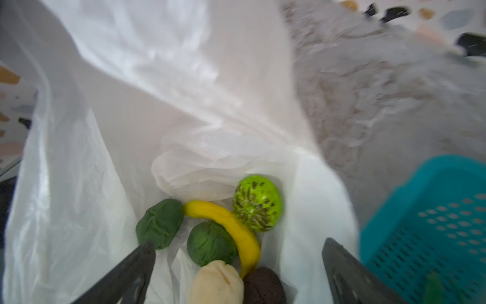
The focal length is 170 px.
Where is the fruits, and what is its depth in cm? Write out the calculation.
Location: (210, 243)
Edges: (186, 244), (234, 241)
Size in the image = √((234 - 186)² + (244 - 241)²) = 48 px
Physical size ≈ 6.7 cm
Distance = focal length · physical size / size in the image = 170 · 6.7 / 48 = 23.7 cm
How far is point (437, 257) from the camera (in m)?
0.215
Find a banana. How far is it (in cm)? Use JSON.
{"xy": [228, 223], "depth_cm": 24.2}
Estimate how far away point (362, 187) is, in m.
0.266
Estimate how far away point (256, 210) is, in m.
0.218
